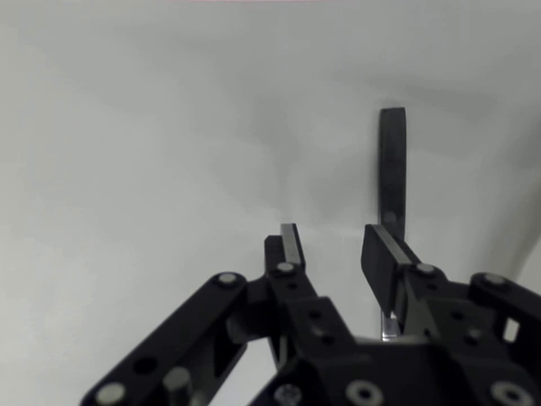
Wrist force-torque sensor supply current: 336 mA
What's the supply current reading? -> The supply current reads 336 mA.
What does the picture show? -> A black robotic gripper is reaching over a pale surface where a slim, dark-handled object lies.
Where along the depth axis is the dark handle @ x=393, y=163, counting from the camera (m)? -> 0.169 m
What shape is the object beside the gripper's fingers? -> It is long, narrow and straight.
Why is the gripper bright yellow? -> It's black, not yellow.
